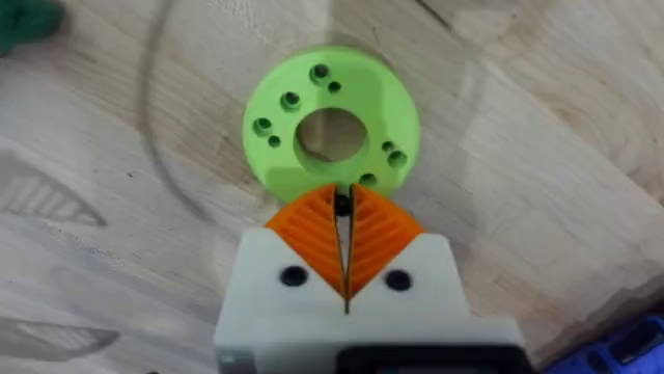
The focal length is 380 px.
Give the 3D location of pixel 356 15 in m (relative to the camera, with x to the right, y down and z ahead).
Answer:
(0.009, -0.080, 0.182)

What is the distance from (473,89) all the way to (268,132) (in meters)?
0.110

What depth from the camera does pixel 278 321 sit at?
0.109 m

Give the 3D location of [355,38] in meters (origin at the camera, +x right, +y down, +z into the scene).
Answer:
(0.009, -0.070, 0.187)

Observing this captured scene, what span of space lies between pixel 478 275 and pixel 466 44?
0.154 meters

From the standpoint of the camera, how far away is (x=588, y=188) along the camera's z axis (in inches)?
9.00

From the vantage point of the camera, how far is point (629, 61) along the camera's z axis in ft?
0.637

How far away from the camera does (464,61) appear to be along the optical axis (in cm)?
19.3

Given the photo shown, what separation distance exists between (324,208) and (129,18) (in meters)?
0.130

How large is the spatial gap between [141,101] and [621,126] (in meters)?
0.262

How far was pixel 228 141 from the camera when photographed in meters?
0.211

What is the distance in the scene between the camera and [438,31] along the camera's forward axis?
18.6 centimetres

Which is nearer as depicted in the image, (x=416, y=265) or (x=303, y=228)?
(x=416, y=265)

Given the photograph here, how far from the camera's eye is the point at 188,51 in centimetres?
18.9

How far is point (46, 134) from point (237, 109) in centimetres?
10.7

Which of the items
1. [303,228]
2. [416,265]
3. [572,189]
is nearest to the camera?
[416,265]

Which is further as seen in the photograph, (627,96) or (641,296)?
(641,296)

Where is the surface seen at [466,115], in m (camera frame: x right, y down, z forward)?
(0.071, -0.036, 0.206)

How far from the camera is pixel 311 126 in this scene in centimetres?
20.5

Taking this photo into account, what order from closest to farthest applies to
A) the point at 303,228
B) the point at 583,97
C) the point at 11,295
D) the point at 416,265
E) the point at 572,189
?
the point at 416,265 → the point at 303,228 → the point at 583,97 → the point at 572,189 → the point at 11,295

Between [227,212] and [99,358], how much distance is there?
0.180m

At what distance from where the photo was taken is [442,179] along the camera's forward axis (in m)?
0.224
